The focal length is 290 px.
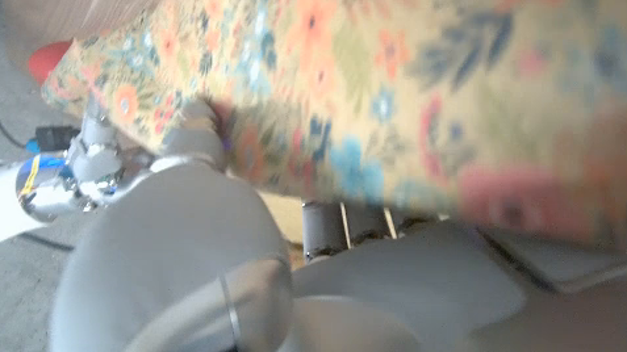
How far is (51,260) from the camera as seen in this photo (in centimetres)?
77.8

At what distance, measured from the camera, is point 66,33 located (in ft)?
1.458

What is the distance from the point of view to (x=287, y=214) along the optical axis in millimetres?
471

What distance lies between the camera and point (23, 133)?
78.2 centimetres

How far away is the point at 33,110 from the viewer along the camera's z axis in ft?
2.611

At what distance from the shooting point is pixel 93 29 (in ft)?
1.273

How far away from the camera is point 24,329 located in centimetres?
74.2

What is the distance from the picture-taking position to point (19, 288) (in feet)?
2.412

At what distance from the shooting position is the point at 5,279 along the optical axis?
720 millimetres
